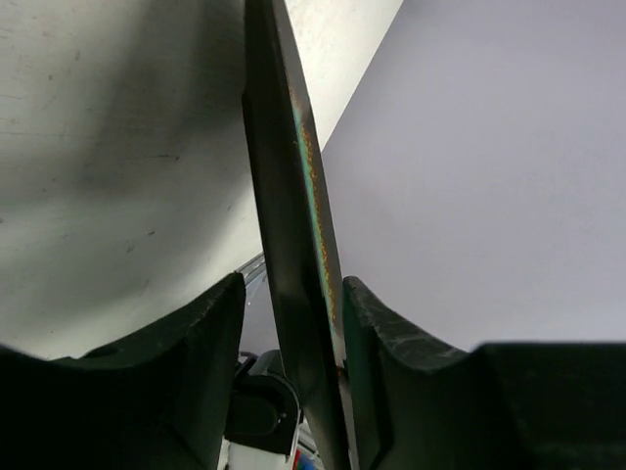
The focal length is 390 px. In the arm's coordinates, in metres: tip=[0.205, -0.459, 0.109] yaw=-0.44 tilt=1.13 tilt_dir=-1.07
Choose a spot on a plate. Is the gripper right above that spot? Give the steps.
Plate: pixel (294, 245)
Where the gripper would land: (291, 281)
Gap right in the image ≈ 0.013 m
Gap up in the image ≈ 0.000 m
Image right, in the arm's axes = (cos(yaw), sin(yaw)) = (cos(-0.44), sin(-0.44)) = (0.905, -0.426)
Image up, in the arm's axes = (-sin(yaw), cos(yaw)) = (0.426, 0.905)
Move = gap right * image right + gap up * image up = 0.013 * (0.905, -0.426) + 0.000 * (0.426, 0.905) = (0.012, -0.006) m
Target = tip + move = (0.205, -0.459) + (0.012, -0.006) = (0.217, -0.465) m
Length of the move = sqrt(0.012^2 + (-0.006)^2) = 0.013 m
Lined up (within 0.02 m)? 0.013 < 0.02, so yes
